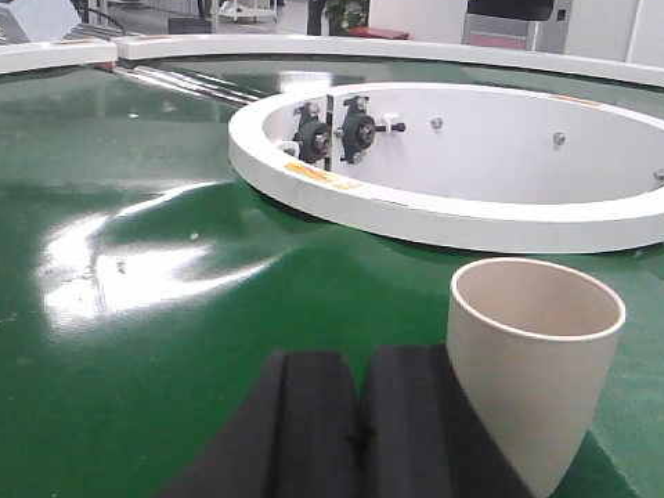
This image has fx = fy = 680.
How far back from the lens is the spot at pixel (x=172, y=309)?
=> Its depth is about 0.473 m.
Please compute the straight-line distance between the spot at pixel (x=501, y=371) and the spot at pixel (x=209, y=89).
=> Best guess: 0.940 m.
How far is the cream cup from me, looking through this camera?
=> Roughly 0.277 m from the viewpoint.
